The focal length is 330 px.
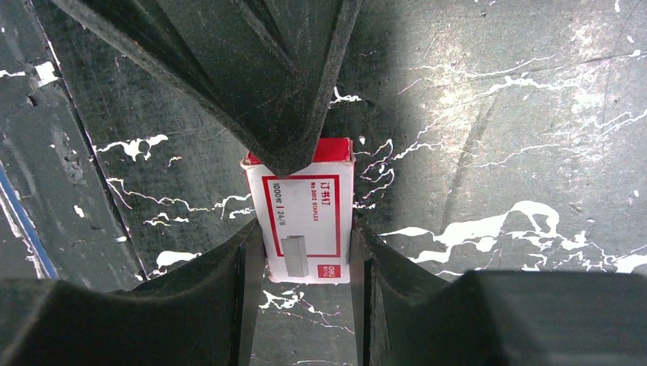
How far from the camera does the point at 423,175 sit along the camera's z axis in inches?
5.67

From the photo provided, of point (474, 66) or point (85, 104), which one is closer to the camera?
point (474, 66)

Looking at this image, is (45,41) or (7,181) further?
(7,181)

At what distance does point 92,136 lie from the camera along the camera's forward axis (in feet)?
0.548

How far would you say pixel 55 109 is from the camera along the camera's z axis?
16.8 centimetres

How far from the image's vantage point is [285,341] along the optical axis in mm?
192

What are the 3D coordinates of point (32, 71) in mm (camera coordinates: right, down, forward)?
(-145, -57, 163)

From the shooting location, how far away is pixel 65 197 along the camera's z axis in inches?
7.35

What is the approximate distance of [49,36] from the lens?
15.3cm

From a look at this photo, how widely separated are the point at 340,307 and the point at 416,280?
109 millimetres

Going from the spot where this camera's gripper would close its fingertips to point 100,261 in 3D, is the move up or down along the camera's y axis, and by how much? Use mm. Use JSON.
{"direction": "down", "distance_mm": 28}

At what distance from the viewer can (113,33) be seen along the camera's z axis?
6.2cm

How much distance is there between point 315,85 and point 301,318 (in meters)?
0.142

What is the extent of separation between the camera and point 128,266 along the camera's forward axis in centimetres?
19.7

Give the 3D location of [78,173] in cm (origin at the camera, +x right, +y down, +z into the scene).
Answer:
(-13.5, -0.7, 17.9)

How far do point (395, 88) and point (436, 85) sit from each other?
0.052 feet

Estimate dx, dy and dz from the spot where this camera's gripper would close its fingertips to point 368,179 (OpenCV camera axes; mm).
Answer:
(28, -21, 0)

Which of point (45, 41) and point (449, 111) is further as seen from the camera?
point (45, 41)

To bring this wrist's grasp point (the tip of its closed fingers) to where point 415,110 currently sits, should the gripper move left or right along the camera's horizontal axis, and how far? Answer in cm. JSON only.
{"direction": "right", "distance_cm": 4.5}

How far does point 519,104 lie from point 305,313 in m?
0.144

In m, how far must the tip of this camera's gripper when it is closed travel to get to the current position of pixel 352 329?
0.071

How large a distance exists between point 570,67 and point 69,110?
0.225 m

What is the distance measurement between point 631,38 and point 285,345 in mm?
209

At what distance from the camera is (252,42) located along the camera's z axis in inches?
2.91

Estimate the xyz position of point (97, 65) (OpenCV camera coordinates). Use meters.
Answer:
(-0.106, -0.056, 0.153)

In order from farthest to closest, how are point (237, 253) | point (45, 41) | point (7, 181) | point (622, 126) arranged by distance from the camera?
point (7, 181)
point (45, 41)
point (622, 126)
point (237, 253)

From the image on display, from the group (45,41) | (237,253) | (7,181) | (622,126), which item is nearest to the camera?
(237,253)
